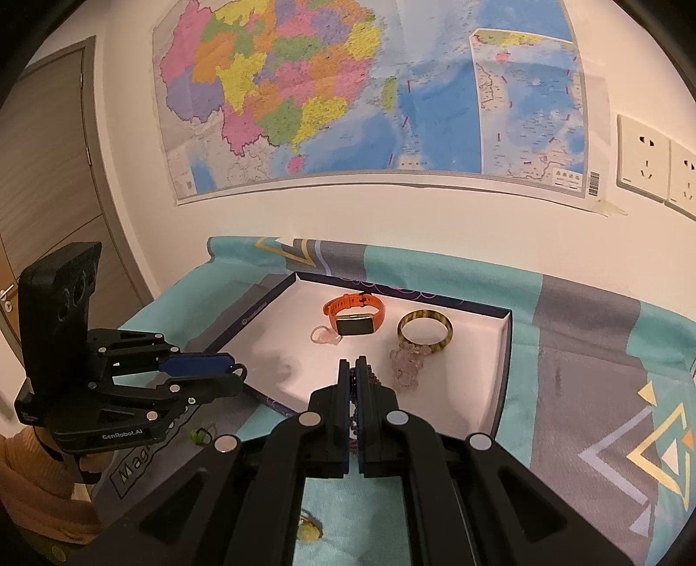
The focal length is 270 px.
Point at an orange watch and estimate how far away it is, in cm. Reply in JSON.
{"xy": [346, 325], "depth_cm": 29.6}
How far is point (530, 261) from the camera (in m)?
0.282
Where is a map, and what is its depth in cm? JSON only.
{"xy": [266, 91], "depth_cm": 31.8}
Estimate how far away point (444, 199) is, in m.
0.304
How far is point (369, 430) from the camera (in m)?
0.075
